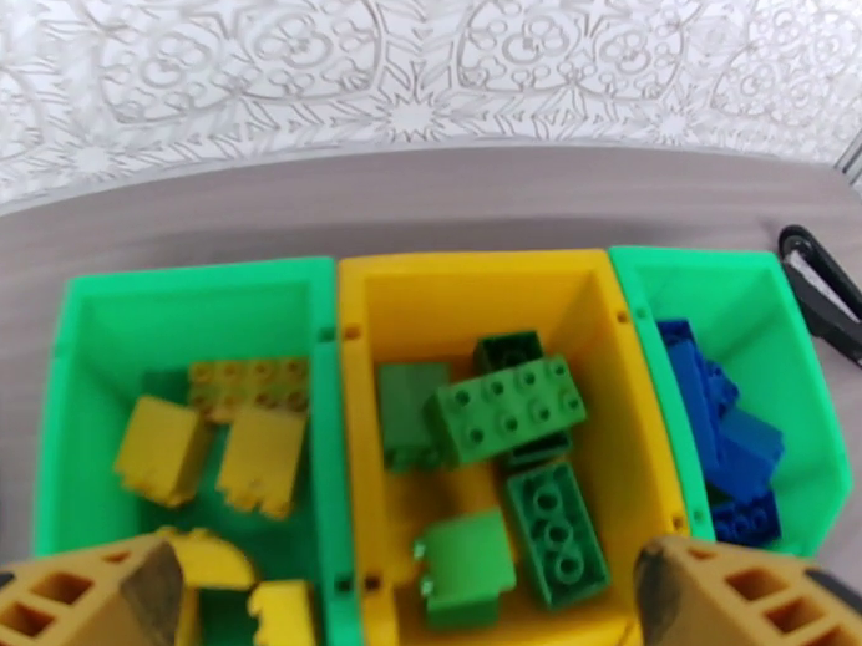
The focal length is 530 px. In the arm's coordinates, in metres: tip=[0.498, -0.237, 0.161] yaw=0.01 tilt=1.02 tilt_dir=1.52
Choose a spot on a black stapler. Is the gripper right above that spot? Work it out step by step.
Black stapler: at (835, 306)
Going straight down, the gripper lands at: (382, 588)
Offset right in the image ≈ 0.354 m
Offset up in the image ≈ 0.154 m
Image right, in the arm's axes = (cos(yaw), sin(yaw)) = (cos(0.01), sin(0.01)) = (1.000, 0.010)
Image up, in the arm's axes = (-sin(yaw), cos(yaw)) = (-0.010, 1.000)
Move = offset right × image right + offset up × image up = 0.354 × (1.000, 0.010) + 0.154 × (-0.010, 1.000) = (0.352, 0.158) m
Goal = tip + move = (0.498, -0.237) + (0.352, 0.158) = (0.850, -0.079) m
Distance to move = √(0.352² + 0.158²) = 0.386 m
Lined up (within 0.02 m)? 0.386 ≥ 0.02, so no
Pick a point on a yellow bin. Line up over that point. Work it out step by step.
Yellow bin: at (427, 306)
Going straight down, the gripper lands at: (382, 588)
Offset right in the image ≈ 0.021 m
Offset up in the image ≈ 0.117 m
Image right, in the arm's axes = (cos(yaw), sin(yaw)) = (cos(0.01), sin(0.01)) = (1.000, 0.010)
Image up, in the arm's axes = (-sin(yaw), cos(yaw)) = (-0.010, 1.000)
Move = offset right × image right + offset up × image up = 0.021 × (1.000, 0.010) + 0.117 × (-0.010, 1.000) = (0.020, 0.117) m
Goal = tip + move = (0.498, -0.237) + (0.020, 0.117) = (0.518, -0.120) m
Distance to move = √(0.020² + 0.117²) = 0.119 m
Lined up already (within 0.02 m)? 0.119 ≥ 0.02, so no
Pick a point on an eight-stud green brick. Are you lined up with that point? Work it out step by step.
Eight-stud green brick: at (482, 417)
Going straight down, the gripper lands at: (382, 588)
Offset right in the image ≈ 0.043 m
Offset up in the image ≈ 0.069 m
Image right, in the arm's axes = (cos(yaw), sin(yaw)) = (cos(0.01), sin(0.01)) = (1.000, 0.010)
Image up, in the arm's axes = (-sin(yaw), cos(yaw)) = (-0.010, 1.000)
Move = offset right × image right + offset up × image up = 0.043 × (1.000, 0.010) + 0.069 × (-0.010, 1.000) = (0.042, 0.069) m
Goal = tip + move = (0.498, -0.237) + (0.042, 0.069) = (0.540, -0.168) m
Distance to move = √(0.042² + 0.069²) = 0.081 m
Lined up (within 0.02 m)? 0.081 ≥ 0.02, so no
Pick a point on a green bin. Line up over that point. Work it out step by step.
Green bin: at (132, 330)
Going straight down, the gripper lands at: (382, 588)
Offset right in the image ≈ -0.112 m
Offset up in the image ≈ 0.102 m
Image right, in the arm's axes = (cos(yaw), sin(yaw)) = (cos(0.01), sin(0.01)) = (1.000, 0.010)
Image up, in the arm's axes = (-sin(yaw), cos(yaw)) = (-0.010, 1.000)
Move = offset right × image right + offset up × image up = -0.112 × (1.000, 0.010) + 0.102 × (-0.010, 1.000) = (-0.113, 0.101) m
Goal = tip + move = (0.498, -0.237) + (-0.113, 0.101) = (0.385, -0.136) m
Distance to move = √((-0.113)² + 0.101²) = 0.152 m
Lined up already (within 0.02 m)? 0.152 ≥ 0.02, so no
